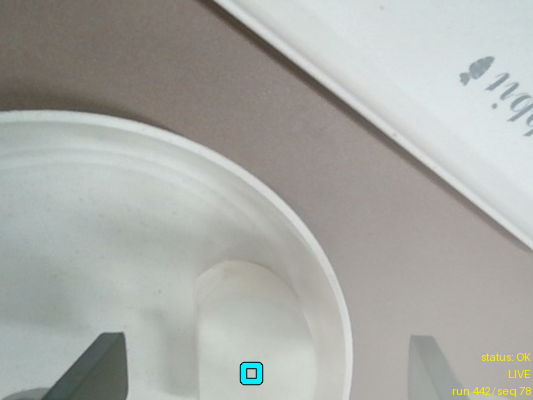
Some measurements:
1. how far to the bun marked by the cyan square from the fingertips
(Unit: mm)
11
